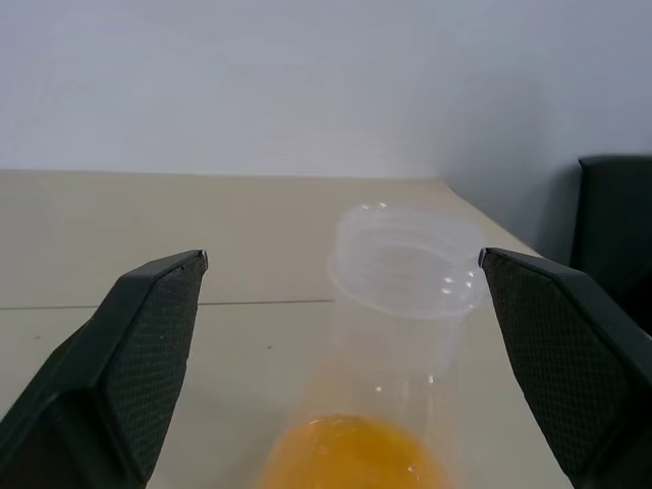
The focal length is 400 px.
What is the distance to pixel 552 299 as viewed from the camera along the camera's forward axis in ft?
0.239

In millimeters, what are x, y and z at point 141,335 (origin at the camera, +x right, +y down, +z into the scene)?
(-29, 15, 65)

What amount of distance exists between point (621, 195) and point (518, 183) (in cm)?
19.1

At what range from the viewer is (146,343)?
66mm

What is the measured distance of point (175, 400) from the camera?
0.080m

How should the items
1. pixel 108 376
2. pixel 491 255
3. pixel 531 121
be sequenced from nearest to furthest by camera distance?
pixel 108 376, pixel 491 255, pixel 531 121

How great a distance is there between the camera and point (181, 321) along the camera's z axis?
3.28 inches

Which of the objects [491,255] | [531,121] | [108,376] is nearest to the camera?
[108,376]

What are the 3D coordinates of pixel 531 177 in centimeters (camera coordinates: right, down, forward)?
(42.9, -13.4, 81.3)

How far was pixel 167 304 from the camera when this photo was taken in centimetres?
7.6

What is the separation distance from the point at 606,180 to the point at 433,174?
0.337 m

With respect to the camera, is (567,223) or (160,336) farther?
(567,223)

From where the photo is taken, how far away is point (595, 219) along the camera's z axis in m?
0.789

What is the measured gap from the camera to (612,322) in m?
0.064

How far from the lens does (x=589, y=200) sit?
2.579ft

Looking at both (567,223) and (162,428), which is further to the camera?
(567,223)

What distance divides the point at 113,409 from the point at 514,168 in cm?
87.2

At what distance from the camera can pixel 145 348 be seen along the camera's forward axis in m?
0.066

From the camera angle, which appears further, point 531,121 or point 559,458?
point 531,121

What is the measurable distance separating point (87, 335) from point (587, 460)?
81 mm

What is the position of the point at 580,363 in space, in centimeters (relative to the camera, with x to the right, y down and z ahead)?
(4.3, 2.0, 6.5)

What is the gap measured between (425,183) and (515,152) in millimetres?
193

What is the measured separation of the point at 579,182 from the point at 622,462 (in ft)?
3.028
